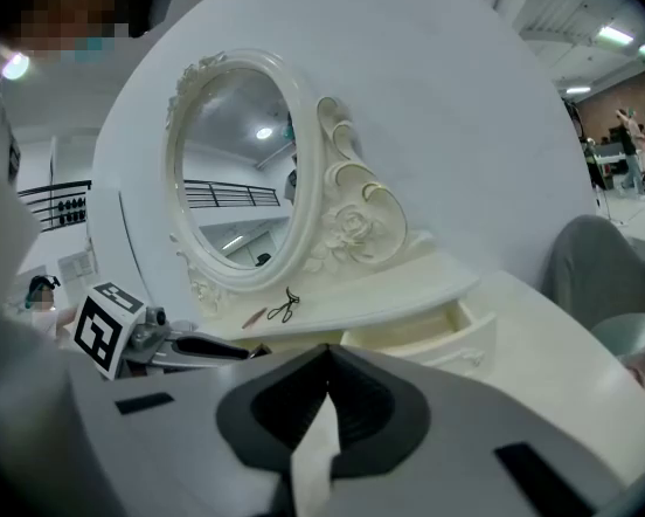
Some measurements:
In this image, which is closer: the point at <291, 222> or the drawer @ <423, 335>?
The drawer @ <423, 335>
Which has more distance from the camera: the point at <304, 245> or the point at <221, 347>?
The point at <304, 245>
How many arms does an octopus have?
An octopus has eight arms.
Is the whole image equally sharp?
No, the picture is somewhat soft overall, and parts close to the lens along the left edge are blurry.
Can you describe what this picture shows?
A gripper-mounted camera looks over a white vanity table with an ornate oval mirror, an open drawer and a small pair of dark scissors, in a large bright indoor space.
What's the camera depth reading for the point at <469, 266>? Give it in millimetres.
275 millimeters
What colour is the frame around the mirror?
Creamy white
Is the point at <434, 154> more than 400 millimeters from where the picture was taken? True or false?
False
